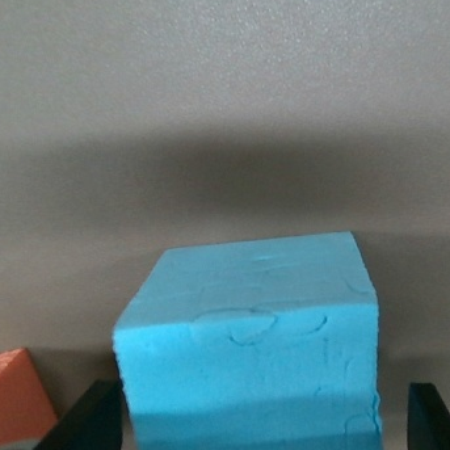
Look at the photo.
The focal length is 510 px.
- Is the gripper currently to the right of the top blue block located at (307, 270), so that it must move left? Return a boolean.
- false
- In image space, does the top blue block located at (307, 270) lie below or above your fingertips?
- above
